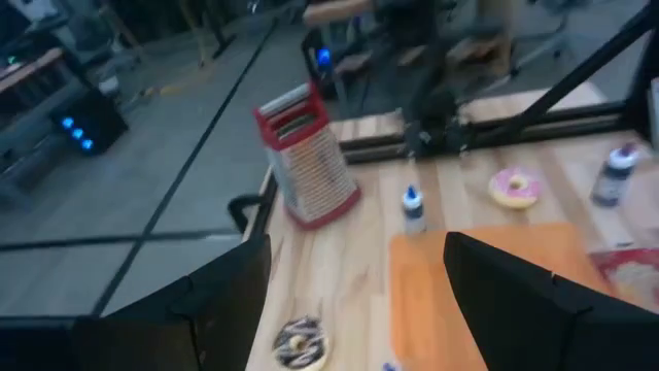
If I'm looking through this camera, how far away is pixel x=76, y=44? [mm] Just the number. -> 3721
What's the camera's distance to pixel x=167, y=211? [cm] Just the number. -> 226.8
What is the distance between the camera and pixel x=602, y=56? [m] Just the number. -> 0.545
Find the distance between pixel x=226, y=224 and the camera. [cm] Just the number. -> 203.5
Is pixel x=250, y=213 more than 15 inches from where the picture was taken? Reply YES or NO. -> YES
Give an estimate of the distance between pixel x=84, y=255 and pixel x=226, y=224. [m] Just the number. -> 0.999
